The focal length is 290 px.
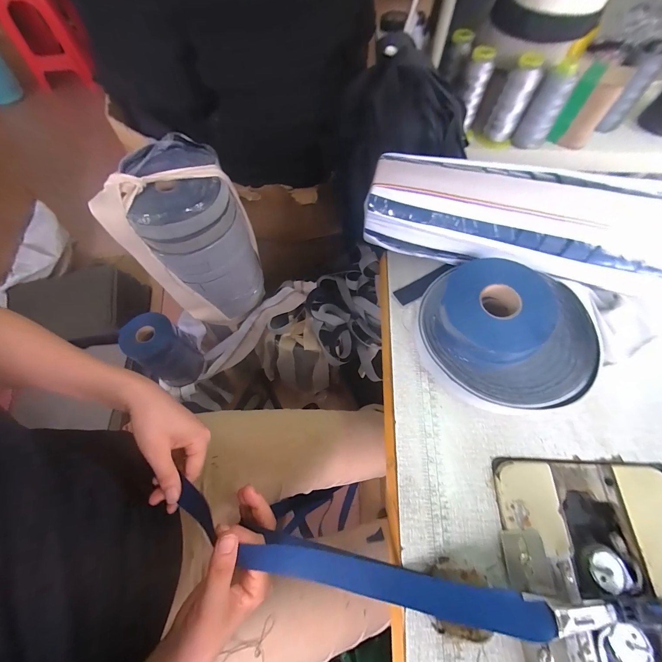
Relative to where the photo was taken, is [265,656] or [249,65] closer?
[265,656]

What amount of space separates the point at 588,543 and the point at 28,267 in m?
1.580

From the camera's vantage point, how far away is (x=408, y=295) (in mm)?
399

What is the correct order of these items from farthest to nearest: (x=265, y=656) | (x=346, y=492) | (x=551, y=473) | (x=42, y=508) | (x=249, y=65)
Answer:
(x=346, y=492)
(x=249, y=65)
(x=265, y=656)
(x=551, y=473)
(x=42, y=508)

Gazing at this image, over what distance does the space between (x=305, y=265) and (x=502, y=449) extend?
2.253 feet

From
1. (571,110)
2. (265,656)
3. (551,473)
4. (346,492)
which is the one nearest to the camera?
(551,473)

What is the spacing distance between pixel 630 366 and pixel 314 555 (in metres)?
0.418

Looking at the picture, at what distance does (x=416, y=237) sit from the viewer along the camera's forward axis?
37.0 cm

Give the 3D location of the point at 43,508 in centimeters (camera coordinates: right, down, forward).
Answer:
(-22.2, 13.7, 22.6)

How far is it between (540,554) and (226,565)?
291mm

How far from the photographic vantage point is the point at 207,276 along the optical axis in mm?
537

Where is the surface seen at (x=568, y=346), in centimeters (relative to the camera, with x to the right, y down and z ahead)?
(26.8, 1.7, 33.2)

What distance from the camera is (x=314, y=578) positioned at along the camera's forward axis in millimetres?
277

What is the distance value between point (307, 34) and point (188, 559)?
0.802 m

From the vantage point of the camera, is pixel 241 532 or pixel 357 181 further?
pixel 357 181

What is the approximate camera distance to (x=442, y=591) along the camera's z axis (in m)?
0.256

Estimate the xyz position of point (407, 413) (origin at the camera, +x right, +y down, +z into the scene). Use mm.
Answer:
(88, 94, 338)

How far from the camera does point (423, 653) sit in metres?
0.251

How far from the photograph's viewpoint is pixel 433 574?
0.266 meters

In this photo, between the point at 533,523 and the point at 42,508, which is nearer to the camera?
the point at 42,508

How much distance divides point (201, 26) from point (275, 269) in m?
0.508

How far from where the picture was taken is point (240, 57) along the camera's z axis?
0.519m

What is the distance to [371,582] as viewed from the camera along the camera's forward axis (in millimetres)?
271
